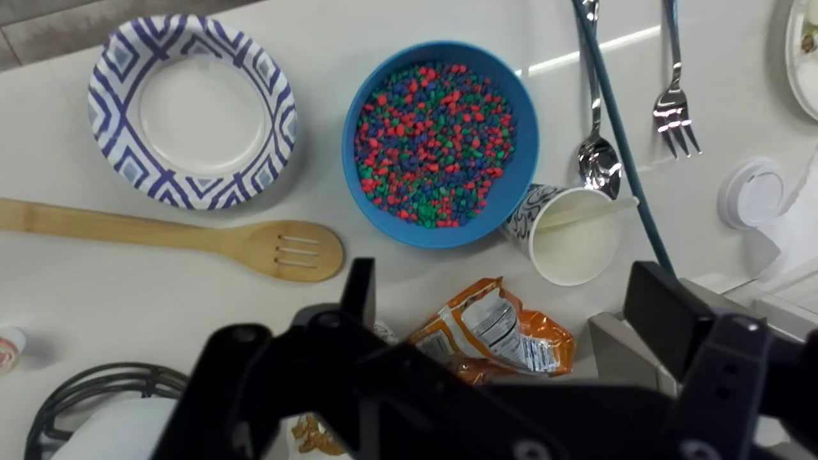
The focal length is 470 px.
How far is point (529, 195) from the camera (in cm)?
42.7
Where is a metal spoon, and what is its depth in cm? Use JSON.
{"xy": [601, 167], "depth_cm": 49.9}
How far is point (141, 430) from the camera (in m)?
0.383
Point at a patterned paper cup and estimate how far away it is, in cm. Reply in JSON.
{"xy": [569, 251], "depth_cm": 42.9}
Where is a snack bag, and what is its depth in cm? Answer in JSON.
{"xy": [495, 339], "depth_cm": 46.3}
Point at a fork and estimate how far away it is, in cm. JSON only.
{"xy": [671, 115], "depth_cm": 51.1}
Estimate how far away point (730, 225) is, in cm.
57.8
